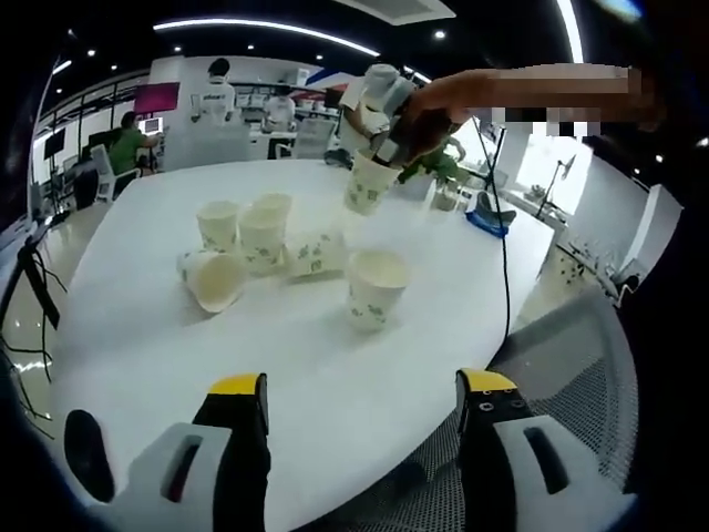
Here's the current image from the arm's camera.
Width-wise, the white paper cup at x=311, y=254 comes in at 58 mm.
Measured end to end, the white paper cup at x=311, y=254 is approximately 88 mm.
